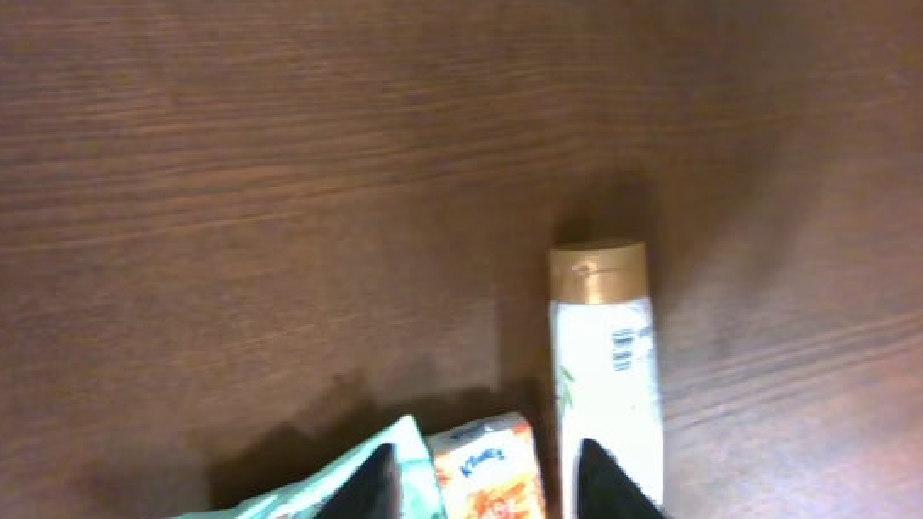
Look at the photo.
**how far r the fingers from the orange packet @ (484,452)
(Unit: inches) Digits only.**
7.1

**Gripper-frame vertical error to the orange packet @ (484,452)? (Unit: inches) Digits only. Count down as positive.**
4.8

